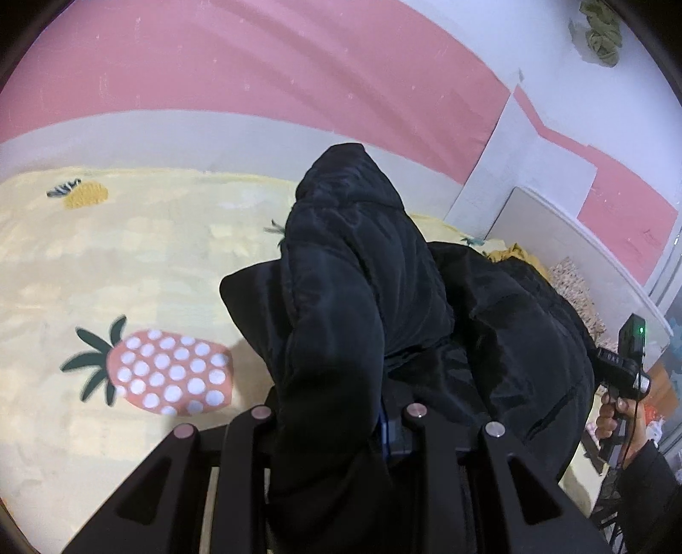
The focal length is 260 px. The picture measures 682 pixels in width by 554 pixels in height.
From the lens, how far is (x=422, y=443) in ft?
0.208

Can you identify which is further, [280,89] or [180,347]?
[280,89]

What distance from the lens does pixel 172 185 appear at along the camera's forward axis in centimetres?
43.9

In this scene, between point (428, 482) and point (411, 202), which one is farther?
point (411, 202)

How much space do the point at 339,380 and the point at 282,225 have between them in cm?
45.3

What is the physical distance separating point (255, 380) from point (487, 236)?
111.2cm

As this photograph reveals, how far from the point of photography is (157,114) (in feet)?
1.174

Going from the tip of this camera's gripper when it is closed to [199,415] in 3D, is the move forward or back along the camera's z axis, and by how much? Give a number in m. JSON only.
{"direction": "forward", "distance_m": 0.065}

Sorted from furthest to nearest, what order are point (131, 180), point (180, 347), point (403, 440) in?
point (131, 180) → point (180, 347) → point (403, 440)

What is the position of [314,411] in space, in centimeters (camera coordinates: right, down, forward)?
(-0.7, 3.7, 7.3)

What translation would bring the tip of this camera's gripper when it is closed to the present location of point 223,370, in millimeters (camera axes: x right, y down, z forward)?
(-119, 47, 112)

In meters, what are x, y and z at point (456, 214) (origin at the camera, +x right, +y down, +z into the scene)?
(0.441, -0.287, 0.890)

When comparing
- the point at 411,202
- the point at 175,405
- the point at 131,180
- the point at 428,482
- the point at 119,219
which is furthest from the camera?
the point at 411,202

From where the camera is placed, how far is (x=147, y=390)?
186mm

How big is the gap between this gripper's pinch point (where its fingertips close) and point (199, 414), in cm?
16.4

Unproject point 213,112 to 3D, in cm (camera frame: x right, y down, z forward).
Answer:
(-26.6, -37.9, 41.7)

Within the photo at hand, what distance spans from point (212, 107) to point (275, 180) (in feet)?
0.799

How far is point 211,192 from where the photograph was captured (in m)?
0.472

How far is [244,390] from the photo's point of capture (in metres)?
0.236

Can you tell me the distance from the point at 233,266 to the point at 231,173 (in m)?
0.311

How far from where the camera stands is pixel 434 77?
1.646 feet

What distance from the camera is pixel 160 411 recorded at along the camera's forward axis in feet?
0.588

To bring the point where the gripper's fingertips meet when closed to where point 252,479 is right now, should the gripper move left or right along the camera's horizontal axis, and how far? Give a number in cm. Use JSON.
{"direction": "left", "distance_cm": 2.1}

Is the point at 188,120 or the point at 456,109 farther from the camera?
the point at 456,109

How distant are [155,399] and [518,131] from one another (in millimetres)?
1221

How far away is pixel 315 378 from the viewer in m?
0.077

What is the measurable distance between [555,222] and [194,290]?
1110mm
